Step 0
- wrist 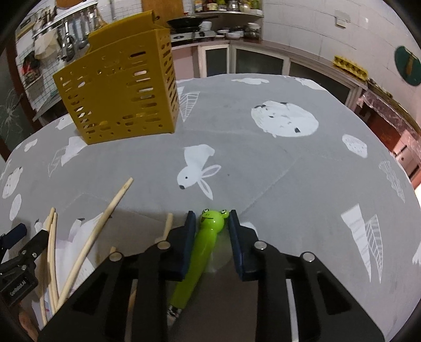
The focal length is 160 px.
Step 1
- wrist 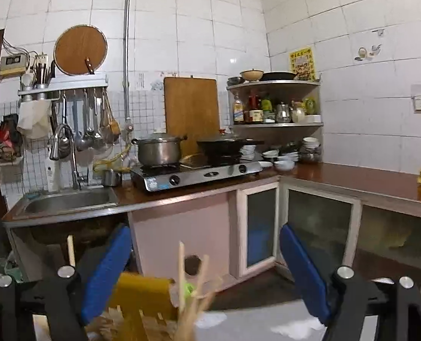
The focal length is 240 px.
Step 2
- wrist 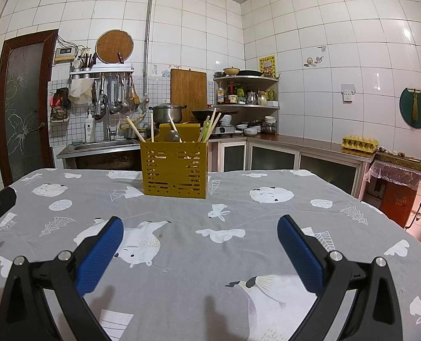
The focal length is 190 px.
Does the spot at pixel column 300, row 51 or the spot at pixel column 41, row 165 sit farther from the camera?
spot at pixel column 300, row 51
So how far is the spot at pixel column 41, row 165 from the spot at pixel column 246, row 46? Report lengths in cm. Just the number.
280.0
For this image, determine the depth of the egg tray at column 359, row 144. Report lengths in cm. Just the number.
108.8
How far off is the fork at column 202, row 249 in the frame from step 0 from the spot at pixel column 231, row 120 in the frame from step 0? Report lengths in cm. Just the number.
16.0
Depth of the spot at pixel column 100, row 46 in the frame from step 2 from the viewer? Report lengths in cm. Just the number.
121.2
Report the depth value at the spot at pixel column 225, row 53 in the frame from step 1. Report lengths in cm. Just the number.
178.8
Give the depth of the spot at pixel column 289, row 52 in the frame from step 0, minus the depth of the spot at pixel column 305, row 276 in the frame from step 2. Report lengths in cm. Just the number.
68.6
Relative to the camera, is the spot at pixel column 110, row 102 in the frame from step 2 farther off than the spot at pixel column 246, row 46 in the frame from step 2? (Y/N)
N
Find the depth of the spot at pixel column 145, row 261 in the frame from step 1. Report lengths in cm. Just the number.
106.7
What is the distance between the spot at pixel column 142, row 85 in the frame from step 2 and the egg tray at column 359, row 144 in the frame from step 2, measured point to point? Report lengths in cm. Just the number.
194.9
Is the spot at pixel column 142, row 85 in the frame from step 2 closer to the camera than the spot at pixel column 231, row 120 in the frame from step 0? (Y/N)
N
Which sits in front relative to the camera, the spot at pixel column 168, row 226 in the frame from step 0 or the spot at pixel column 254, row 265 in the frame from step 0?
spot at pixel column 254, row 265 in the frame from step 0
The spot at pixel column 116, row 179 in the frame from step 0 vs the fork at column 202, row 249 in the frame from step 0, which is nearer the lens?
fork at column 202, row 249 in the frame from step 0
